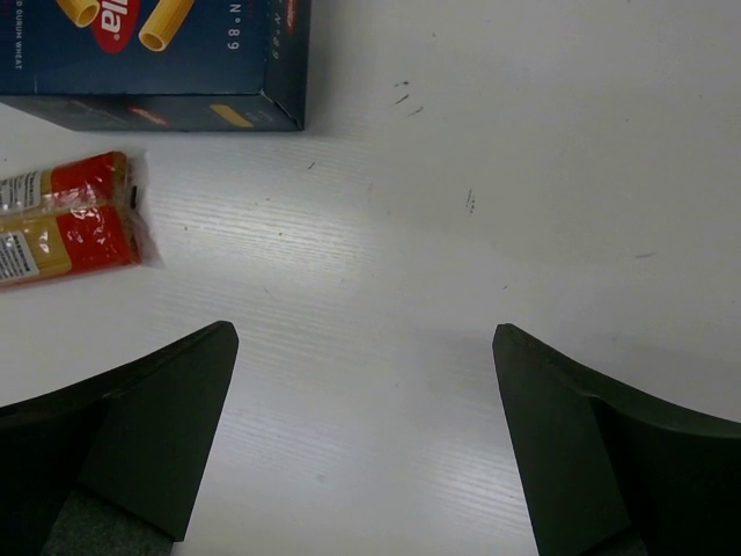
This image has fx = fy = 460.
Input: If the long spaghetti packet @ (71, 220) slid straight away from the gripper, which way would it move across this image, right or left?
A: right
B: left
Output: B: left
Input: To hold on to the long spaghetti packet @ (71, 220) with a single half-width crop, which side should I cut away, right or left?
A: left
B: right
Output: B: right
